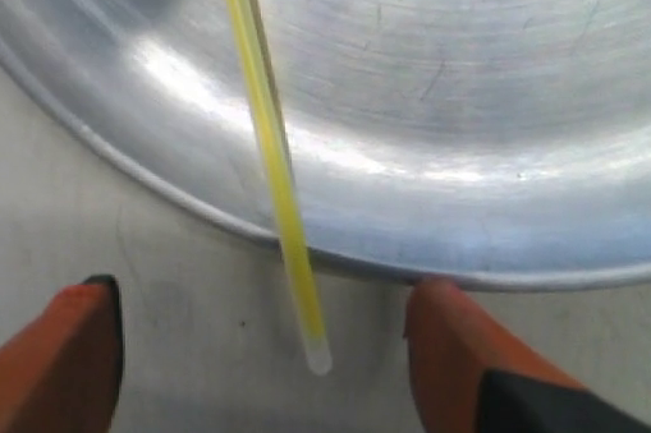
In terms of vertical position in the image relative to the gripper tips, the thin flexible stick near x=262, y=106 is further up.
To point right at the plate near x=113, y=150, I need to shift 3.4 centimeters left and 2.5 centimeters up.
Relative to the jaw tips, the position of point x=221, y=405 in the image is lower.
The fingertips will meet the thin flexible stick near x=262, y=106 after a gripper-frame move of 0.2 centimeters left, 3.4 centimeters up and 3.0 centimeters forward.
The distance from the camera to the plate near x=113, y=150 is 13.6 centimeters.
